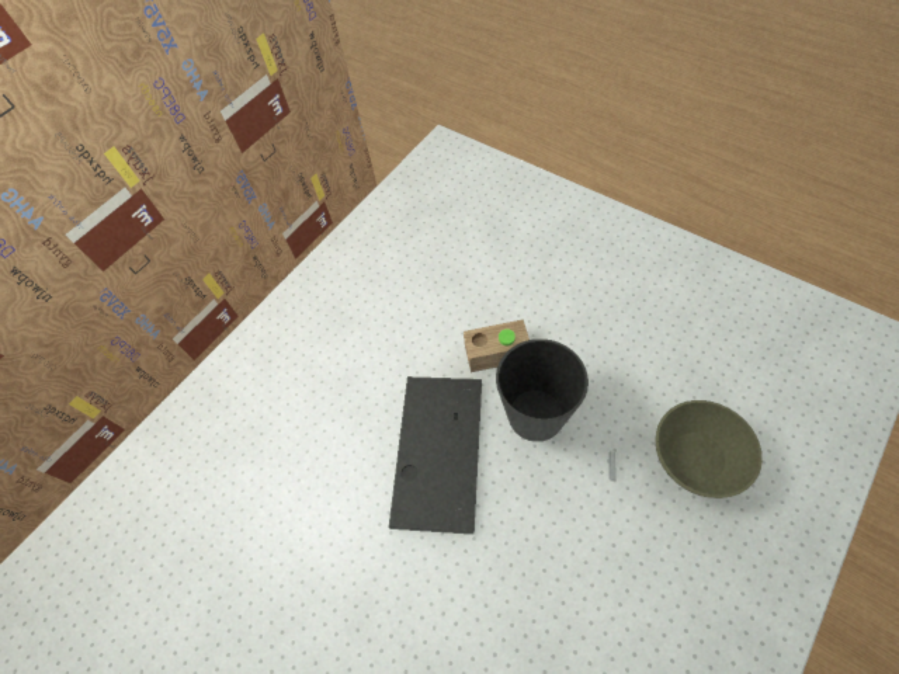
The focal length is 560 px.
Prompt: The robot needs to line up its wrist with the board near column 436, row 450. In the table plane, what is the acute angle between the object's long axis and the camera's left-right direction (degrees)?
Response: 86

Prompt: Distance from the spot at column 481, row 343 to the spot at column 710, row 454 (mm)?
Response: 273

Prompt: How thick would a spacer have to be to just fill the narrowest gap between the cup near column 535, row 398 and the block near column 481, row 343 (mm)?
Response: 31

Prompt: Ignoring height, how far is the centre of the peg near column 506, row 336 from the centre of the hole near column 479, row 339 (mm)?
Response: 31

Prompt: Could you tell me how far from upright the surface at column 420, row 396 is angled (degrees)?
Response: 90

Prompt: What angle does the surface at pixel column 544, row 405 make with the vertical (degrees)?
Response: 90

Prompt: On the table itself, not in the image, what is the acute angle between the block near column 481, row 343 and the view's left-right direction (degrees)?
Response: 11

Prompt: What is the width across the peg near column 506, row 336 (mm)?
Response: 19

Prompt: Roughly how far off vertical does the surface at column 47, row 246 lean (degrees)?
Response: 0

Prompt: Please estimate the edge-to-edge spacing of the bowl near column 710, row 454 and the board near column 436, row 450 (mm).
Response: 184

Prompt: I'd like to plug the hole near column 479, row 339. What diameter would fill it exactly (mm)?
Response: 19

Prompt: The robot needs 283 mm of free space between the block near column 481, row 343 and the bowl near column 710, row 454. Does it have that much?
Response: No

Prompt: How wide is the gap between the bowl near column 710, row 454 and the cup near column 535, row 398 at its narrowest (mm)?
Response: 86

